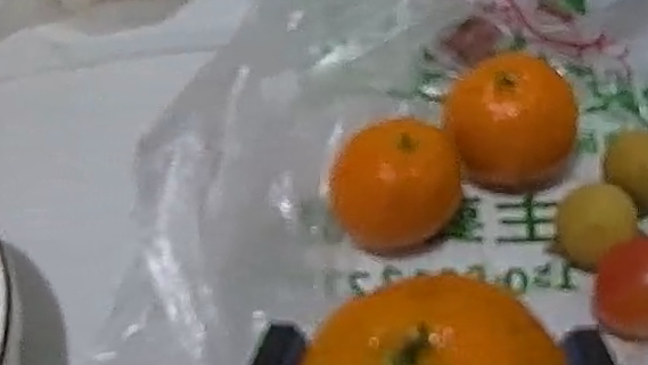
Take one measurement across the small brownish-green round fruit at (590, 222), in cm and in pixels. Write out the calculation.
True size: about 2.5 cm
Edges: (559, 249), (626, 194)
Size in pixels = sqrt((626 - 559)^2 + (249 - 194)^2) = 87 px
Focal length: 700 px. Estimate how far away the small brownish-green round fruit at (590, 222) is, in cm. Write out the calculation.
Depth = focal length * true size / size in pixels = 700 * 2.5 / 87 = 20.1 cm
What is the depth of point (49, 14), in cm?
38.2
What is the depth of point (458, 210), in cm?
22.8
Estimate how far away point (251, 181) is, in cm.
19.6
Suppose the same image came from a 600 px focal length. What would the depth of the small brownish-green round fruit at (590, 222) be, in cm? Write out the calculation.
Depth = focal length * true size / size in pixels = 600 * 2.5 / 87 = 17.2 cm
